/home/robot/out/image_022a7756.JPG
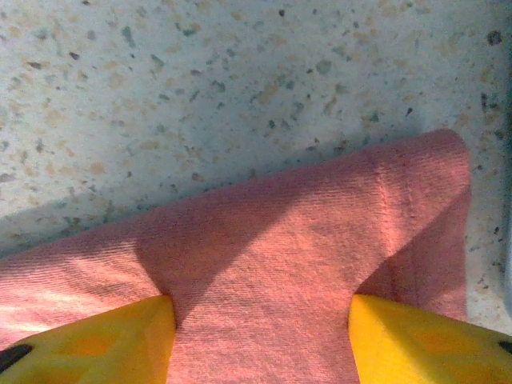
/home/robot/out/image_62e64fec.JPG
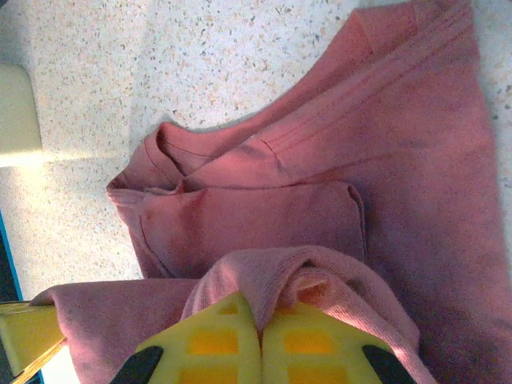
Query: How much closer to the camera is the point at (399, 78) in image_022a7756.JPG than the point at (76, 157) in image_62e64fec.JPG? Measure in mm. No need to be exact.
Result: 269
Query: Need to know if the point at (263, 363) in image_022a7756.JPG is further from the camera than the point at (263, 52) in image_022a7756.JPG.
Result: Yes.
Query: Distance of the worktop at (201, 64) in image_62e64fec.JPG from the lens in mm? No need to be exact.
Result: 216
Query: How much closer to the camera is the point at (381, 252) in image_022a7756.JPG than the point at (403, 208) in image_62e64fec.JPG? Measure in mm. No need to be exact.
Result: 69
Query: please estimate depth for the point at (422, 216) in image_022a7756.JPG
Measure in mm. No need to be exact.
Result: 81
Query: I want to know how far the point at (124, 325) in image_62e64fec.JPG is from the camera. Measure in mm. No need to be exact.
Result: 185
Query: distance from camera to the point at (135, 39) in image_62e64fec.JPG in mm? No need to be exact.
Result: 251
